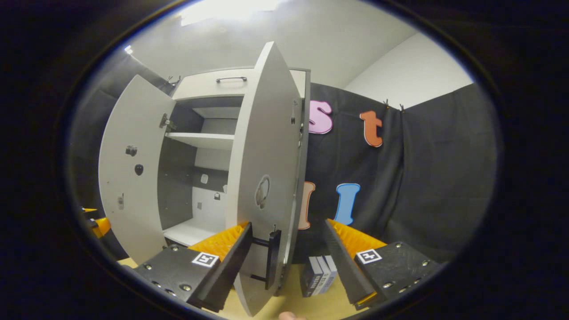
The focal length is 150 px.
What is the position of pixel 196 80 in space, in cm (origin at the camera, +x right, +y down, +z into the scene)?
(-35.2, -37.4, 39.6)

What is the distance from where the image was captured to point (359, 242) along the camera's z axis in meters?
0.089

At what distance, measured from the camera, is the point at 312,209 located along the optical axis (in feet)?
2.342

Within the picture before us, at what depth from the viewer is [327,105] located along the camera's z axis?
2.439ft

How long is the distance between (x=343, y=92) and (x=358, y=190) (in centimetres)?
72.4

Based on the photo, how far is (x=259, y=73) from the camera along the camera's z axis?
15.4 centimetres

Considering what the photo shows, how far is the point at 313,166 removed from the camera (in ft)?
2.371

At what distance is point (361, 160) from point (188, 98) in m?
0.910

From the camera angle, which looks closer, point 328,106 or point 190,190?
point 190,190

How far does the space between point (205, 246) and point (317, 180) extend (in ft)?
2.234

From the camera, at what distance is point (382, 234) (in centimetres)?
72.9

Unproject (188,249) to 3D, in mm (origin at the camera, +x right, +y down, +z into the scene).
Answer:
(-69, 70, 66)

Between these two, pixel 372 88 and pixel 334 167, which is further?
pixel 372 88

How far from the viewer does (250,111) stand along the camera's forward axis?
146 millimetres

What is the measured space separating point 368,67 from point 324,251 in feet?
7.197

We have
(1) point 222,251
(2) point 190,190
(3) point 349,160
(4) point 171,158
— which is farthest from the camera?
(3) point 349,160

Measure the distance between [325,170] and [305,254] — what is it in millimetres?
598

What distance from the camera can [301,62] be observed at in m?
1.380

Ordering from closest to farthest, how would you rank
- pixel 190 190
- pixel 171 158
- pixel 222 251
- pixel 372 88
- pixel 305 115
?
pixel 222 251 < pixel 305 115 < pixel 171 158 < pixel 190 190 < pixel 372 88

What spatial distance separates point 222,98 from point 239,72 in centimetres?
14.2

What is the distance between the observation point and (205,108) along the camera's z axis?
493mm

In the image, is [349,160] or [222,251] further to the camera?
[349,160]

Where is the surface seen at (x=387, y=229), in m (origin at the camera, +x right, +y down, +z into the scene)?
(0.730, 0.533, 0.721)
